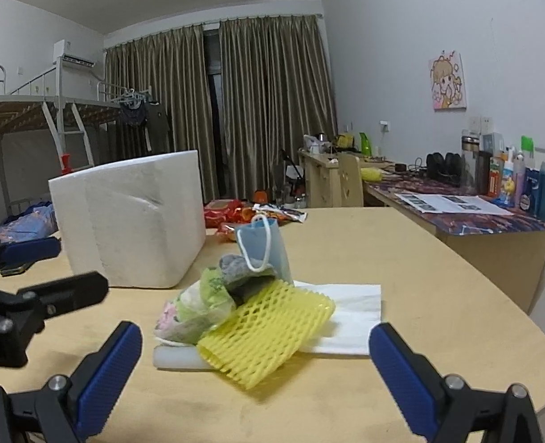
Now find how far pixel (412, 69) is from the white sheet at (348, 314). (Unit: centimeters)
172.5 centimeters
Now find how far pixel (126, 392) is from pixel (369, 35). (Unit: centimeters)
264.5 centimeters
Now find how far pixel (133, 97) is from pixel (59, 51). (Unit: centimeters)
130.0 centimeters
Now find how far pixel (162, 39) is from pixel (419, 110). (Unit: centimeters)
364.2 centimeters
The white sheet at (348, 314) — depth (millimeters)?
248 millimeters
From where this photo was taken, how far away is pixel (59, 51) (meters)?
2.077 meters
